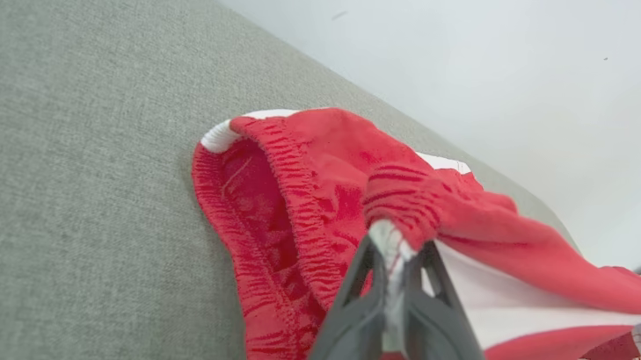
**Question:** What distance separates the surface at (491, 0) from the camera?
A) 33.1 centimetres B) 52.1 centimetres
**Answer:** B)

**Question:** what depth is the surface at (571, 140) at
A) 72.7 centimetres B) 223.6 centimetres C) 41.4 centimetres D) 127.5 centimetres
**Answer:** A)

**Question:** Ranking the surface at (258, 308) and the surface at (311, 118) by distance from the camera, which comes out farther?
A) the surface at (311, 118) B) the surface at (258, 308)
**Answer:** A)

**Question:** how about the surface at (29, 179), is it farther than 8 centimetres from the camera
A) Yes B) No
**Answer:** A)

